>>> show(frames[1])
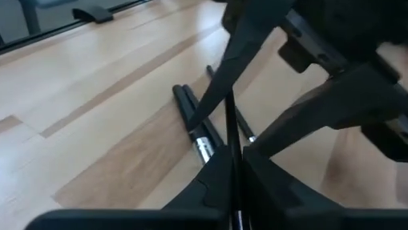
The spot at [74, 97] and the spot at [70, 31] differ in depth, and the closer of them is the spot at [74, 97].
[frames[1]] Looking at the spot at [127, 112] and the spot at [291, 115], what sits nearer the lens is the spot at [291, 115].
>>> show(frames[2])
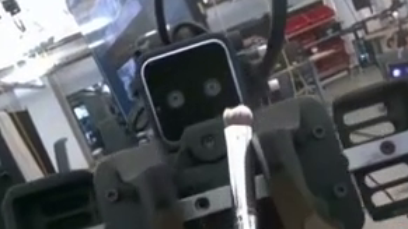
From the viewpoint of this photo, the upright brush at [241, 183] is 11.4 cm away.
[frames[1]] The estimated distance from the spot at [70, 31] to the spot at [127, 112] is 17.7 cm.
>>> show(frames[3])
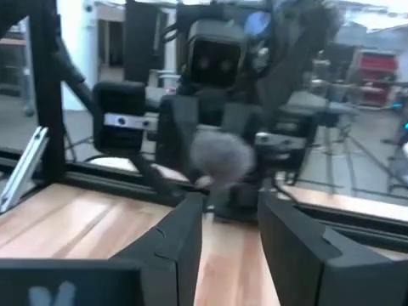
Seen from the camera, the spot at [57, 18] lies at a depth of 42.5 cm.
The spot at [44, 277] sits 3.5 cm from the camera.
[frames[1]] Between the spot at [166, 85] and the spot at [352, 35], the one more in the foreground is the spot at [352, 35].
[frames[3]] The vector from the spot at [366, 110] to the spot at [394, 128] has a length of 44.6 cm.
